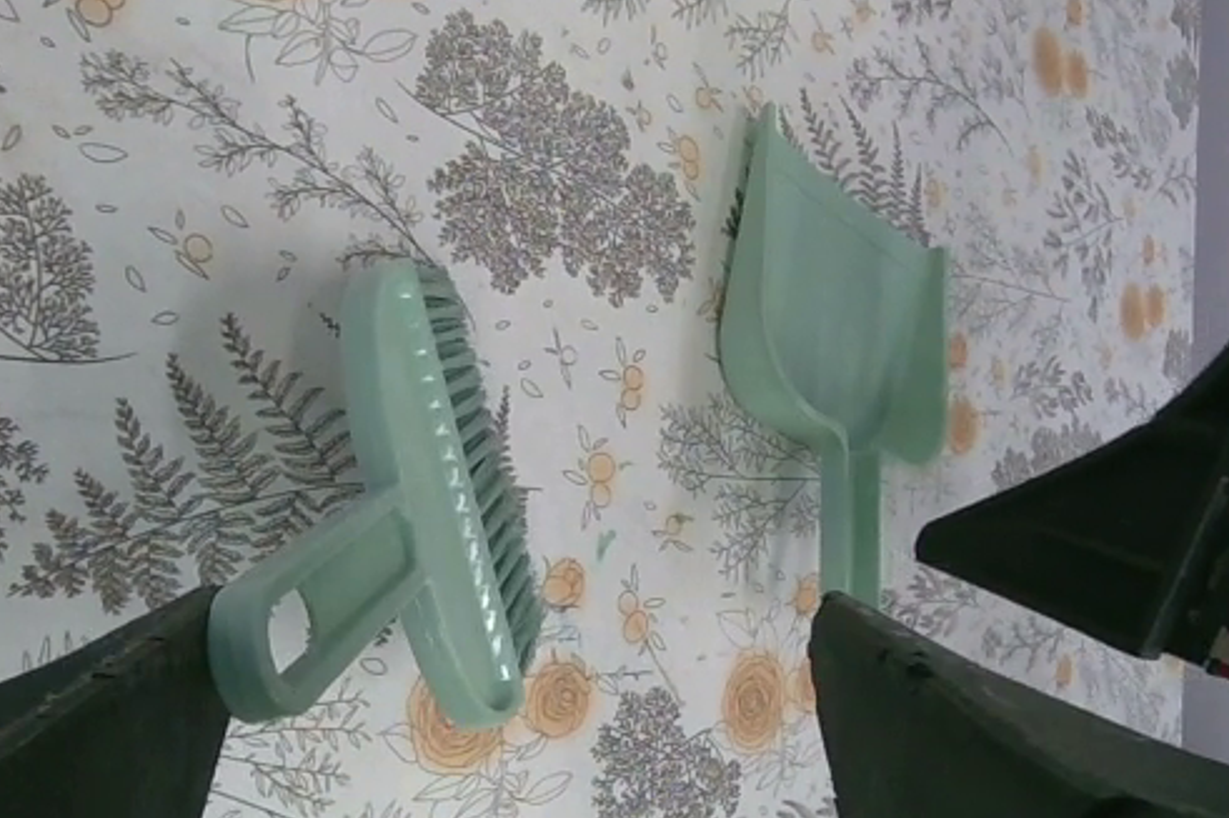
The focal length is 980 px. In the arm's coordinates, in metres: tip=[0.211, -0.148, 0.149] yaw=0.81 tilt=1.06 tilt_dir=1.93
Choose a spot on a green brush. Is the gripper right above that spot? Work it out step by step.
Green brush: pixel (429, 551)
Going straight down, the gripper lands at: (352, 592)
Error right in the image: about 0.032 m
Error up in the image: about 0.007 m
Image right, in the arm's axes = (cos(yaw), sin(yaw)) = (cos(0.81), sin(0.81)) = (0.689, 0.724)
Image up, in the arm's axes = (-sin(yaw), cos(yaw)) = (-0.724, 0.689)
Move = error right * image right + error up * image up = 0.032 * (0.689, 0.724) + 0.007 * (-0.724, 0.689) = (0.017, 0.028) m
New position = tip + move = (0.211, -0.148) + (0.017, 0.028) = (0.228, -0.120) m
Distance to move = sqrt(0.017^2 + 0.028^2) = 0.033 m
Lined up (within 0.02 m)? 0.033 >= 0.02, so no
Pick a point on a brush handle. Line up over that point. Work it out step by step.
Brush handle: pixel (351, 566)
Going straight down, the gripper lands at: (352, 592)
Error right in the image: about 0.002 m
Error up in the image: about 0.005 m
Image right, in the arm's axes = (cos(yaw), sin(yaw)) = (cos(0.81), sin(0.81)) = (0.689, 0.724)
Image up, in the arm's axes = (-sin(yaw), cos(yaw)) = (-0.724, 0.689)
Move = error right * image right + error up * image up = 0.002 * (0.689, 0.724) + 0.005 * (-0.724, 0.689) = (-0.002, 0.005) m
New position = tip + move = (0.211, -0.148) + (-0.002, 0.005) = (0.209, -0.143) m
Distance to move = sqrt((-0.002)^2 + 0.005^2) = 0.005 m
Lined up before the move (within 0.02 m)? 0.005 < 0.02, so yes
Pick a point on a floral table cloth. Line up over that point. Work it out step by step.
Floral table cloth: pixel (71, 141)
Going straight down, the gripper lands at: (352, 592)
Error right in the image: about -0.035 m
Error up in the image: about 0.108 m
Image right, in the arm's axes = (cos(yaw), sin(yaw)) = (cos(0.81), sin(0.81)) = (0.689, 0.724)
Image up, in the arm's axes = (-sin(yaw), cos(yaw)) = (-0.724, 0.689)
Move = error right * image right + error up * image up = -0.035 * (0.689, 0.724) + 0.108 * (-0.724, 0.689) = (-0.102, 0.049) m
New position = tip + move = (0.211, -0.148) + (-0.102, 0.049) = (0.109, -0.099) m
Distance to move = sqrt((-0.102)^2 + 0.049^2) = 0.113 m
Lined up before the move (within 0.02 m)? 0.113 >= 0.02, so no
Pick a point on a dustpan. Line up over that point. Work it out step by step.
Dustpan: pixel (834, 316)
Going straight down, the gripper lands at: (352, 592)
Error right in the image: about 0.284 m
Error up in the image: about 0.110 m
Image right, in the arm's axes = (cos(yaw), sin(yaw)) = (cos(0.81), sin(0.81)) = (0.689, 0.724)
Image up, in the arm's axes = (-sin(yaw), cos(yaw)) = (-0.724, 0.689)
Move = error right * image right + error up * image up = 0.284 * (0.689, 0.724) + 0.110 * (-0.724, 0.689) = (0.116, 0.281) m
New position = tip + move = (0.211, -0.148) + (0.116, 0.281) = (0.327, 0.133) m
Distance to move = sqrt(0.116^2 + 0.281^2) = 0.304 m
Lined up before the move (within 0.02 m)? 0.304 >= 0.02, so no
